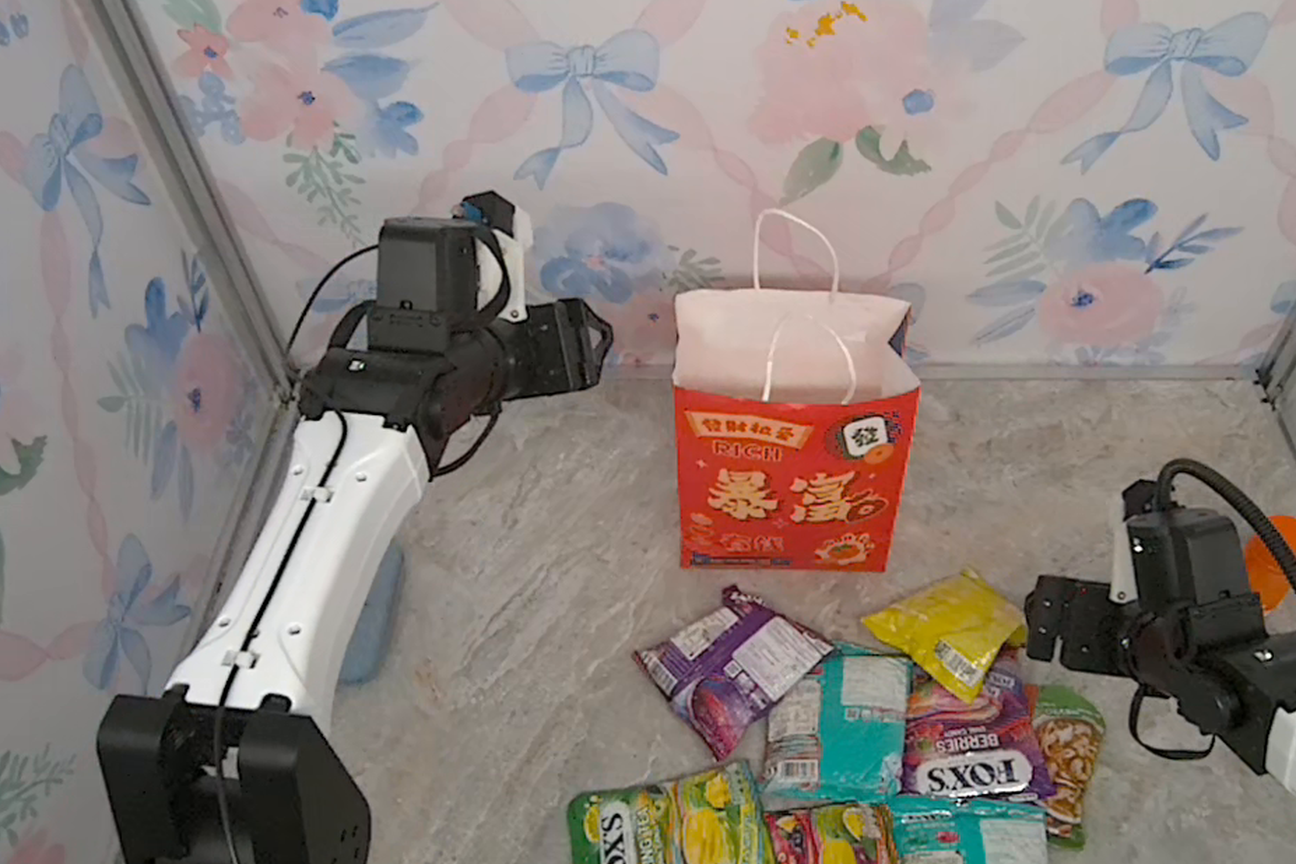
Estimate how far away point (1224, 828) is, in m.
0.895
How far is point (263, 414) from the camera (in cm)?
124.7
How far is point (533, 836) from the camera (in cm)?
88.6
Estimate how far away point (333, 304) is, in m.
1.197
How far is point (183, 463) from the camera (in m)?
1.071
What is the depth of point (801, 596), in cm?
103.8
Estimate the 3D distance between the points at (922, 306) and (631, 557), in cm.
44.4
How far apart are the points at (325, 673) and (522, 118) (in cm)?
68.6
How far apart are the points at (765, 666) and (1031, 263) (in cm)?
55.3
